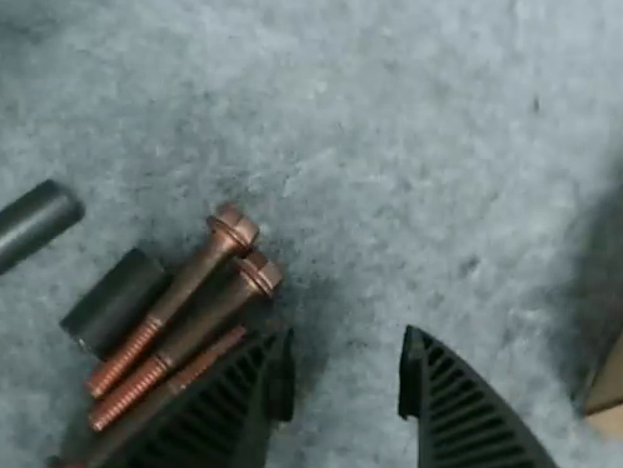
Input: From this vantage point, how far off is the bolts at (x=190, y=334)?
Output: By my estimate, the bolts at (x=190, y=334) are 177mm from the camera.
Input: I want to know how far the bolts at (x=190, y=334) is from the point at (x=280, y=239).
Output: Between the bolts at (x=190, y=334) and the point at (x=280, y=239), the distance is 46mm.
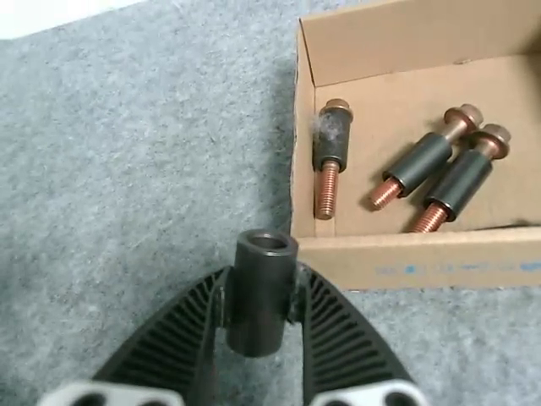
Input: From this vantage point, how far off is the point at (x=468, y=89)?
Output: By my estimate, the point at (x=468, y=89) is 224mm from the camera.
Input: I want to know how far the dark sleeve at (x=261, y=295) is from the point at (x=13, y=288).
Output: Between the dark sleeve at (x=261, y=295) and the point at (x=13, y=288), the distance is 196mm.
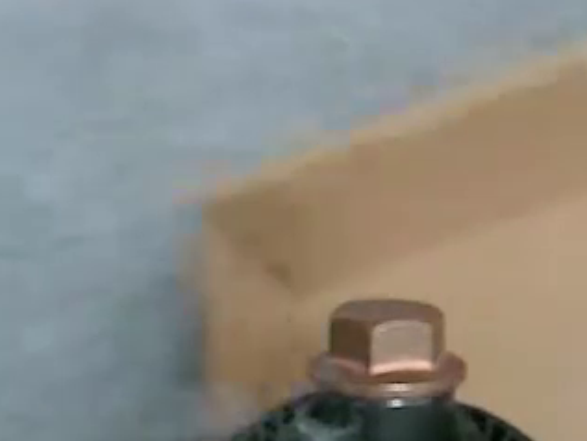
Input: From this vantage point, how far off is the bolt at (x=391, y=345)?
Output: By my estimate, the bolt at (x=391, y=345) is 108mm from the camera.
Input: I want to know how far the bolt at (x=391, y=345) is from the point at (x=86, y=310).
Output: Between the bolt at (x=391, y=345) and the point at (x=86, y=310), the distance is 149mm.
